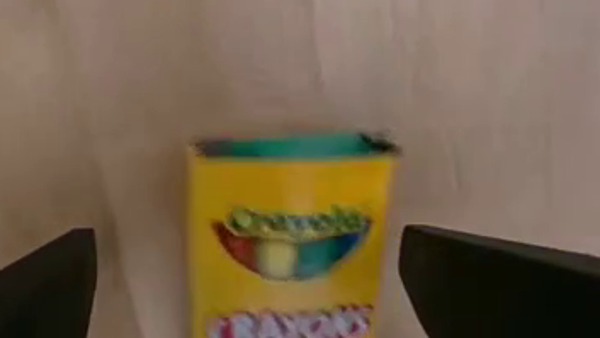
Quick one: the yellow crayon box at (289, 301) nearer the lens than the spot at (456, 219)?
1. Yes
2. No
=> 1. Yes
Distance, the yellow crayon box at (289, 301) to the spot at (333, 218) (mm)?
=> 16 mm
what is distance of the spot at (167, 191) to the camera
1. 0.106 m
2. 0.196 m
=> 1. 0.106 m
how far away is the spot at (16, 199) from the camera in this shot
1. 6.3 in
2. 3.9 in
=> 2. 3.9 in
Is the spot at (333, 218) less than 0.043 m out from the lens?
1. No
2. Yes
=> 1. No
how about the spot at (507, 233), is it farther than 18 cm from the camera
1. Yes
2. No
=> 2. No
